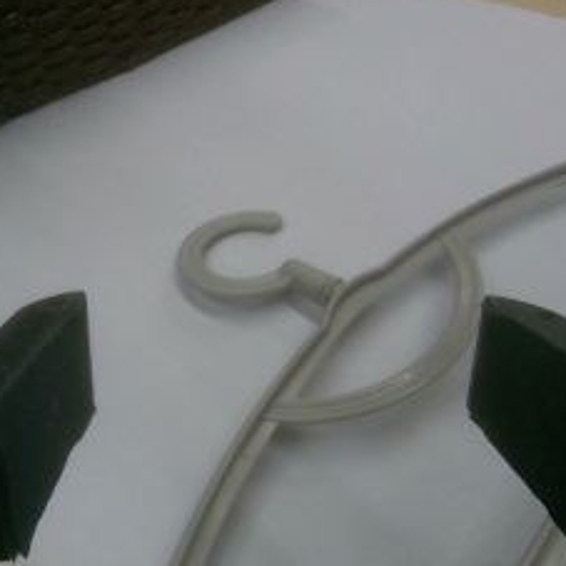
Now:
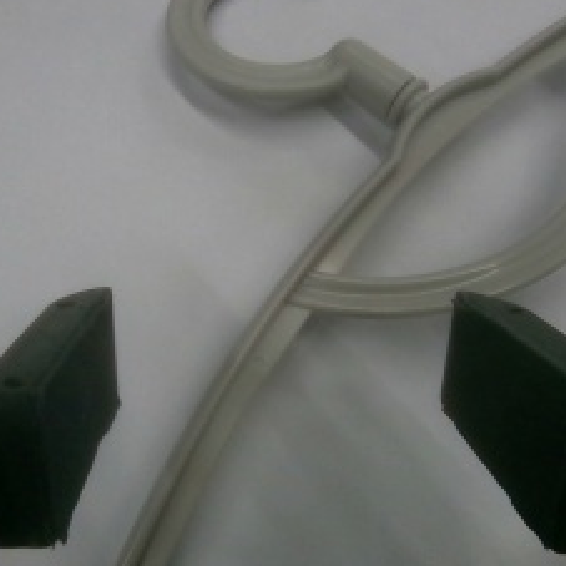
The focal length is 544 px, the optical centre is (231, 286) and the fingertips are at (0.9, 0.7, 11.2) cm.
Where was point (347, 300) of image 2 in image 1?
[306, 413]
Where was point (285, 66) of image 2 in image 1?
[253, 278]
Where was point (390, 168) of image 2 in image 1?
[322, 329]
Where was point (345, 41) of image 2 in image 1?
[289, 260]
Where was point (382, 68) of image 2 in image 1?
[313, 273]
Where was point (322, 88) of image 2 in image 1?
[277, 289]
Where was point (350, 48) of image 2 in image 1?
[292, 264]
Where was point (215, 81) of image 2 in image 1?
[210, 291]
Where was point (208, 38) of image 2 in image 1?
[204, 266]
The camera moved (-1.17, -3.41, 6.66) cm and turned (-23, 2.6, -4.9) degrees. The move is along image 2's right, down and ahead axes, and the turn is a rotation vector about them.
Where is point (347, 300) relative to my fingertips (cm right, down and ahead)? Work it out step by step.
In image 1: (306, 413)
Lens distortion: small
Corrected for the turn = (306, 413) rotated by (23, -2.6, 4.9) degrees = (278, 196)
Parallax in y = 196 - 300 = -104 px
Pixels from centre = 196 - 286 = -90 px
Depth = (focal length × move down - pixels from centre × move ahead) / parallax = (544 × (-3.41) - (-90) × 6.66) / (-104) = (-1855.04 - (-599.4)) / (-104) = -1255.64 / (-104) = 12.1 cm
Right of the camera = (x - centre x) × depth / focal length = (347 - 231) × 12.1 / 544 = 2.6 cm
Down from the camera = (y - centre y) × depth / focal length = (300 - 286) × 12.1 / 544 = 0.3 cm
Offset = (right, down, depth) - fingertips = (2.6, 0.3, 12.1) - (0.9, 0.7, 11.2) = (1.7, -0.4, 0.9) cm
If I closed now, would that point be between the fingertips? maybe
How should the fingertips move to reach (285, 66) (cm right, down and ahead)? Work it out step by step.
In image 1: (253, 278)
Lens distortion: small
Corrected for the turn = (253, 278) rotated by (23, -2.6, 4.9) degrees = (240, 47)
Parallax in x = 240 - 285 = -45 px
Pixels from centre = 240 - 231 = 9 px
Depth = (focal length × move right - pixels from centre × move ahead) / parallax = (544 × (-1.17) - 9 × 6.66) / (-45) = (-636.48 - 59.94) / (-45) = -696.42 / (-45) = 15.5 cm
Right of the camera = (x - centre x) × depth / focal length = (285 - 231) × 15.5 / 544 = 1.5 cm
Down from the camera = (y - centre y) × depth / focal length = (66 - 286) × 15.5 / 544 = -6.3 cm
Offset = (right, down, depth) - fingertips = (1.5, -6.3, 15.5) - (0.9, 0.7, 11.2) = (0.6, -7.0, 4.3) cm
If I closed now, would that point be between the fingertips? no
